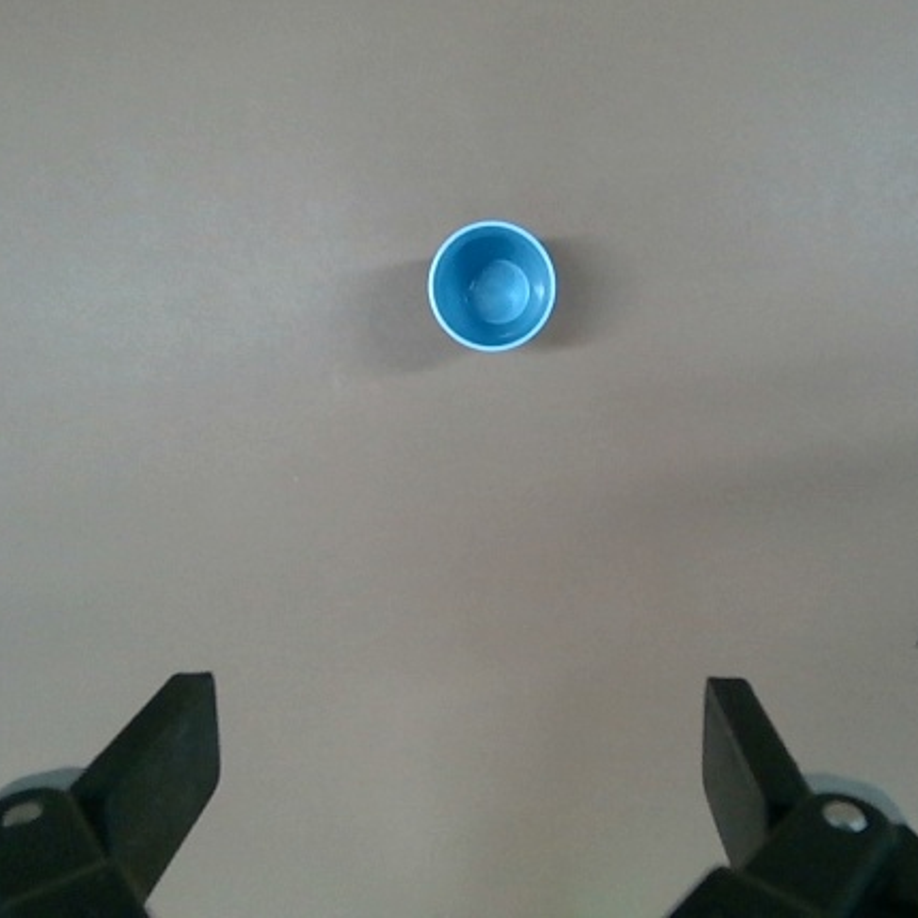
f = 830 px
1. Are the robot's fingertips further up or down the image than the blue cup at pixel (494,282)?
down
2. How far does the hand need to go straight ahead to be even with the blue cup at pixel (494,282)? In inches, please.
16.4 inches
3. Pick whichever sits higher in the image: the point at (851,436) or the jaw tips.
the point at (851,436)
